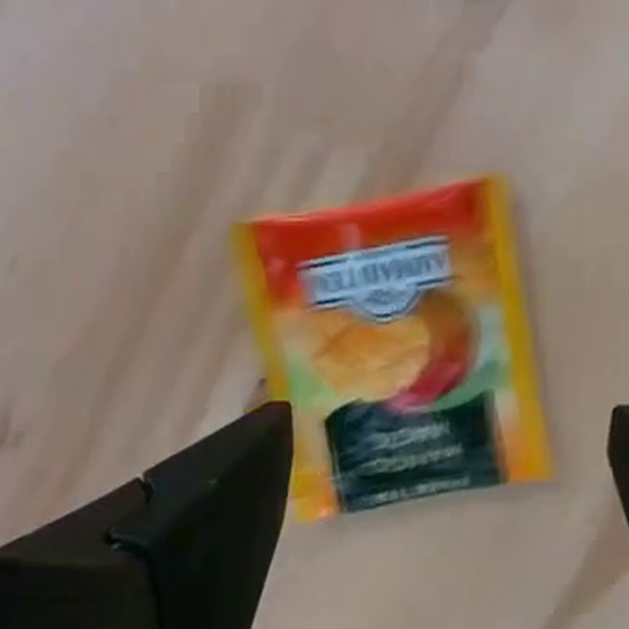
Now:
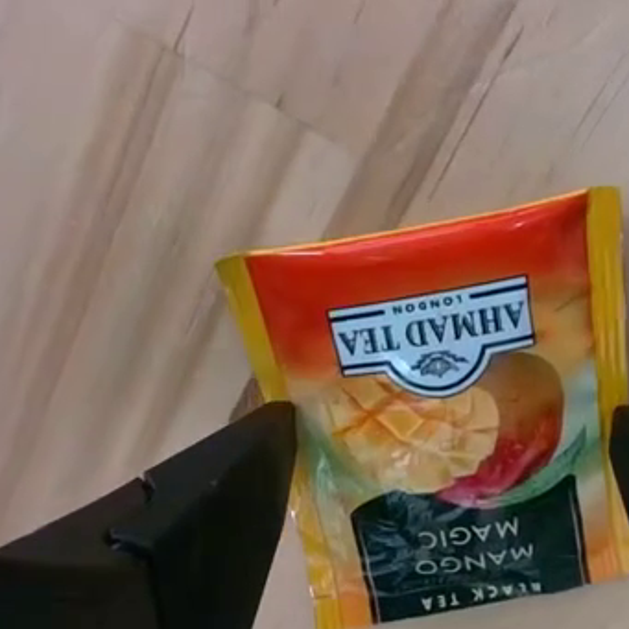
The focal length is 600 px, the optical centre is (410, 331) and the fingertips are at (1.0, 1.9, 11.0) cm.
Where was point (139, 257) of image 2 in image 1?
[213, 233]
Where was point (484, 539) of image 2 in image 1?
[423, 439]
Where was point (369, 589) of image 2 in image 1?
[338, 484]
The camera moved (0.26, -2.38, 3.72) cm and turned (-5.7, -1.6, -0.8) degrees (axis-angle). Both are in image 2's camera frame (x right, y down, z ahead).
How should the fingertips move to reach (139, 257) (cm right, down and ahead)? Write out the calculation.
Match in image 1: (213, 233)
Lens distortion: small
Corrected for the turn = (213, 233) rotated by (5.7, 1.6, 0.8) degrees = (229, 169)
Parallax in x = 229 - 139 = 90 px
Pixels from centre = 229 - 410 = -181 px
Depth = (focal length * move right - pixels from centre * move ahead) / parallax = (600 * 0.26 - (-181) * 3.72) / 90 = (156 - (-673.32)) / 90 = 829.32 / 90 = 9.2 cm
Right of the camera = (x - centre x) * depth / focal length = (139 - 410) * 9.2 / 600 = -4.2 cm
Down from the camera = (y - centre y) * depth / focal length = (257 - 331) * 9.2 / 600 = -1.1 cm
Offset = (right, down, depth) - fingertips = (-4.2, -1.1, 9.2) - (1.0, 1.9, 11.0) = (-5.2, -3.0, -1.8) cm
Between the fingers? no
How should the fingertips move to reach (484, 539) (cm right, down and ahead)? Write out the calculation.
Match in image 1: (423, 439)
Lens distortion: small
Corrected for the turn = (423, 439) rotated by (5.7, 1.6, 0.8) degrees = (438, 379)
Parallax in y = 379 - 539 = -160 px
Pixels from centre = 379 - 331 = 48 px
Depth = (focal length * move down - pixels from centre * move ahead) / parallax = (600 * (-2.38) - 48 * 3.72) / (-160) = (-1428 - 178.56) / (-160) = -1606.56 / (-160) = 10.0 cm
Right of the camera = (x - centre x) * depth / focal length = (484 - 410) * 10.0 / 600 = 1.2 cm
Down from the camera = (y - centre y) * depth / focal length = (539 - 331) * 10.0 / 600 = 3.5 cm
Offset = (right, down, depth) - fingertips = (1.2, 3.5, 10.0) - (1.0, 1.9, 11.0) = (0.2, 1.6, -1.0) cm
Between the fingers? maybe
